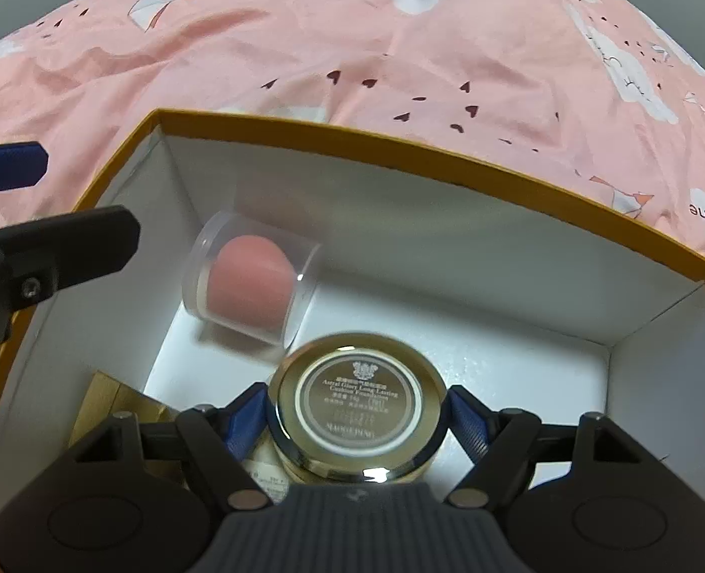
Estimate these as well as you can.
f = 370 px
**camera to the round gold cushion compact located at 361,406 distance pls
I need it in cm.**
~12.6cm

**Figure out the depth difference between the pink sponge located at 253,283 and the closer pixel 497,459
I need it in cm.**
~12.1cm

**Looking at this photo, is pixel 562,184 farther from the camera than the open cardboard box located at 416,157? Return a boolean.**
true

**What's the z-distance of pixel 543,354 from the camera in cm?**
~21.6cm

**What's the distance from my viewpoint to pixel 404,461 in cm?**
~11.2cm

